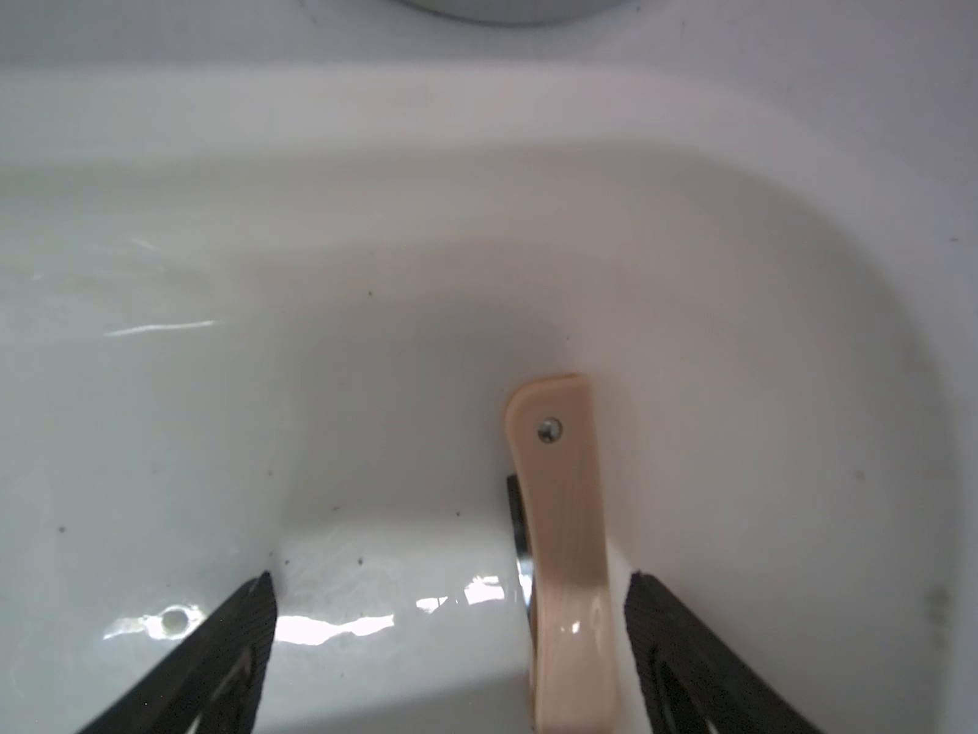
Where does the fruit knife at (567, 539) lie vertically with respect to the gripper's line of approach, according to the wrist camera? In centimetres, please. No need to be exact. -> up: 1 cm
How far left or right of the fingertips is the fruit knife at (567, 539)? In centimetres, please. No need to be exact. -> right: 3 cm
After going 2 cm forward, am I still short of the fruit knife at (567, 539)? Reply YES or NO. -> NO
